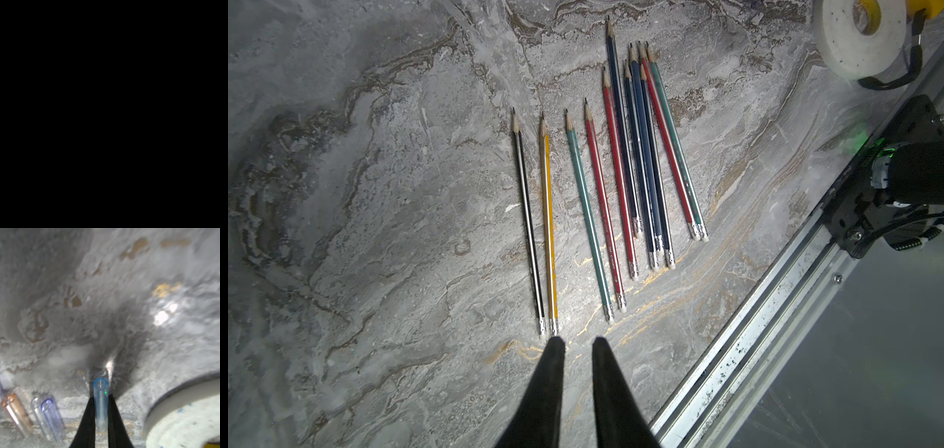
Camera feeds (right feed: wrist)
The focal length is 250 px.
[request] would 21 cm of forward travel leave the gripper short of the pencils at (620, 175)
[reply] no
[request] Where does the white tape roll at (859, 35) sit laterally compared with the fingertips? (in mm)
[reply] 307 mm right
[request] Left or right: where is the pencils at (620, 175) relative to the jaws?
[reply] right
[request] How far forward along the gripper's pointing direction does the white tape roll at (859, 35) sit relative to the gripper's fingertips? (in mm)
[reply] 264 mm
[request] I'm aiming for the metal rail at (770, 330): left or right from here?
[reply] right
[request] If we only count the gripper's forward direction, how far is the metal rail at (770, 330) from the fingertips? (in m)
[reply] 0.133 m
